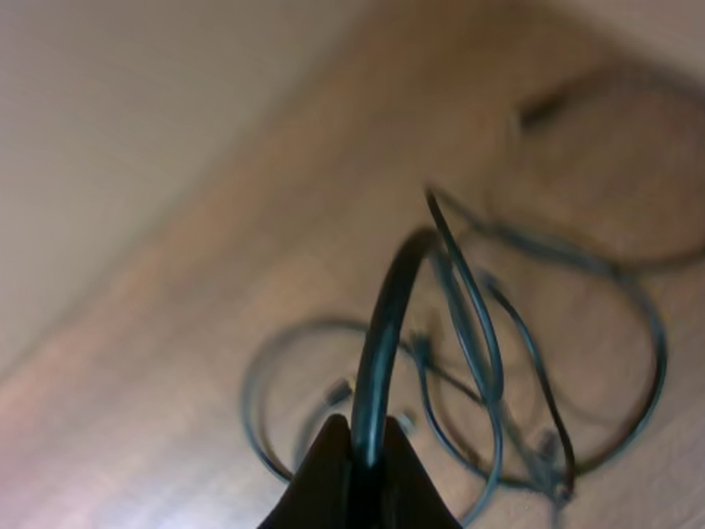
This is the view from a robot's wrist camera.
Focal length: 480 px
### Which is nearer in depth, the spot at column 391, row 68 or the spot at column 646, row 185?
spot at column 646, row 185

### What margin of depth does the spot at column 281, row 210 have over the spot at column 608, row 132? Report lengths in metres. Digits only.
0.080

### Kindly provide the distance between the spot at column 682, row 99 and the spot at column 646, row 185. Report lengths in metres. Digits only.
0.079

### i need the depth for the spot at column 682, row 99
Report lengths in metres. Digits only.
0.360

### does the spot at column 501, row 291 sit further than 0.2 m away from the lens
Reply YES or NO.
YES.

